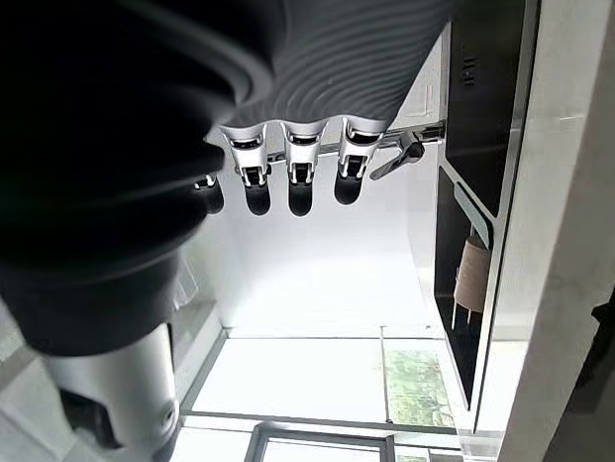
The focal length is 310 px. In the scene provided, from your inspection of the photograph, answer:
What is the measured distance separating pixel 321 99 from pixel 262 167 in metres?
0.085

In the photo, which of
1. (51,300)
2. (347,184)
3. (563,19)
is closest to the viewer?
(51,300)

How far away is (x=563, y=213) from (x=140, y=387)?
1.092ft

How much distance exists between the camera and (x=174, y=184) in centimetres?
5.7

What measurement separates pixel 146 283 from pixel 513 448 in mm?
591

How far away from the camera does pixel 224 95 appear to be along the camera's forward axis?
64 millimetres

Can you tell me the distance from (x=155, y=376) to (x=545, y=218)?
13.86 inches

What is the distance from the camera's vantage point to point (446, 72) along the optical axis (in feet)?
1.968

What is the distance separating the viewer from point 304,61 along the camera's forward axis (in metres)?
0.073

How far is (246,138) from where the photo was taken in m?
0.137

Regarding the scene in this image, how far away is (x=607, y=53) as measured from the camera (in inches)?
8.56

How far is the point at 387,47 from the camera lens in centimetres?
7.2

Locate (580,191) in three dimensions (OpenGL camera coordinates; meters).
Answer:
(0.220, 0.031, -0.264)

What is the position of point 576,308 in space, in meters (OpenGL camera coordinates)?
(0.265, -0.077, -0.318)

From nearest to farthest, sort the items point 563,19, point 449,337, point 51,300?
1. point 51,300
2. point 563,19
3. point 449,337

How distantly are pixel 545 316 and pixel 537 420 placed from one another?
0.626 feet

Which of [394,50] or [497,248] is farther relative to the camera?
[497,248]

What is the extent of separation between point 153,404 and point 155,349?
0.041 feet

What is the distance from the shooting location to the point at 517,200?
35.8 cm

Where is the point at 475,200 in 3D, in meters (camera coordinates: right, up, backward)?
(0.263, 0.046, -0.508)

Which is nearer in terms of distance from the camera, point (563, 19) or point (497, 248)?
point (563, 19)

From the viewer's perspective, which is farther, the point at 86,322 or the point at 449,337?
the point at 449,337

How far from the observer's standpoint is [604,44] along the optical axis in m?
0.216
